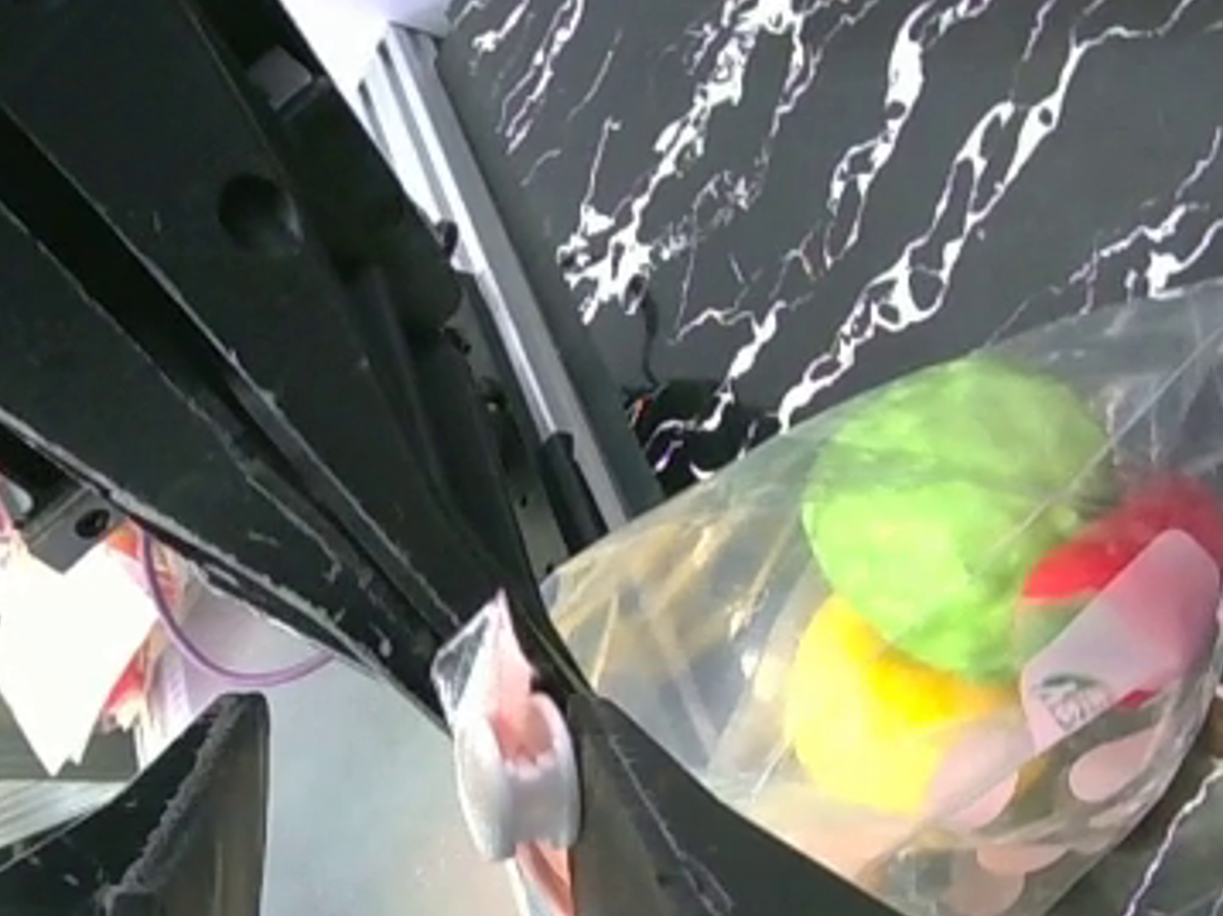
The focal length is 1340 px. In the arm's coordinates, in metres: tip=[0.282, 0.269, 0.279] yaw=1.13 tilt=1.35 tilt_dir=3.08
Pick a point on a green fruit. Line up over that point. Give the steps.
Green fruit: at (958, 469)
Going straight down, the gripper lands at: (471, 723)
Gap right in the picture ≈ -0.055 m (as if seen from straight overhead; perspective puts the point's pixel right of the landing spot)
Gap up in the picture ≈ 0.074 m
Picture right, in the arm's axes = (cos(yaw), sin(yaw)) = (cos(1.13), sin(1.13)) = (0.427, 0.904)
Picture up, in the arm's axes = (-sin(yaw), cos(yaw)) = (-0.904, 0.427)
Move = gap right × picture right + gap up × picture up = -0.055 × (0.427, 0.904) + 0.074 × (-0.904, 0.427) = (-0.090, -0.018) m
Target = tip + move = (0.282, 0.269) + (-0.090, -0.018) = (0.192, 0.251) m
Length of the move = √((-0.090)² + (-0.018)²) = 0.092 m
Already lined up (within 0.02 m)? 0.092 ≥ 0.02, so no
